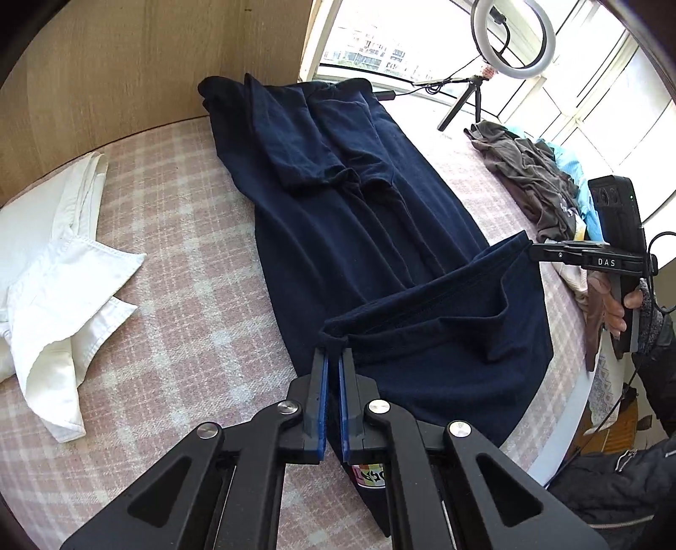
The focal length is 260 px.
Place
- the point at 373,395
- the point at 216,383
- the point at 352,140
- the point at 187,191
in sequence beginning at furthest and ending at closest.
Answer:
the point at 352,140 → the point at 187,191 → the point at 216,383 → the point at 373,395

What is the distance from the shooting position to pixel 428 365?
16.5 cm

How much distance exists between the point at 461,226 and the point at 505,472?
25.9cm

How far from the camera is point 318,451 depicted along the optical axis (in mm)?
63

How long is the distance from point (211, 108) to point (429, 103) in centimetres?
52.3

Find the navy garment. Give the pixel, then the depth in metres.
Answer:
[359,236], 0.197 metres

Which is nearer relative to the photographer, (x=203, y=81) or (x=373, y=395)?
(x=373, y=395)

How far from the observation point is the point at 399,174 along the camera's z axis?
24.6 centimetres

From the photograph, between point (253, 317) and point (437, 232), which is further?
point (437, 232)

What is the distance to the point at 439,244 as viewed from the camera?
0.23m

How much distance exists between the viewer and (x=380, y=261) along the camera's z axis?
0.630 ft

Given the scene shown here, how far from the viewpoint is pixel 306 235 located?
0.604 ft

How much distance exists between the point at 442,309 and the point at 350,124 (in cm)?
23.6

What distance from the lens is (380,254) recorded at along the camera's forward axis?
195 mm

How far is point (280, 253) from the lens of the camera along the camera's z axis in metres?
0.18

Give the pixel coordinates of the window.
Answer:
[372,38]

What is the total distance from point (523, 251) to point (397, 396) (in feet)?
0.64

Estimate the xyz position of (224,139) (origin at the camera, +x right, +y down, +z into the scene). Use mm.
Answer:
(-110, -145, 212)

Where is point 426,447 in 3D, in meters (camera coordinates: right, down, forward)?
(0.027, 0.048, 0.062)
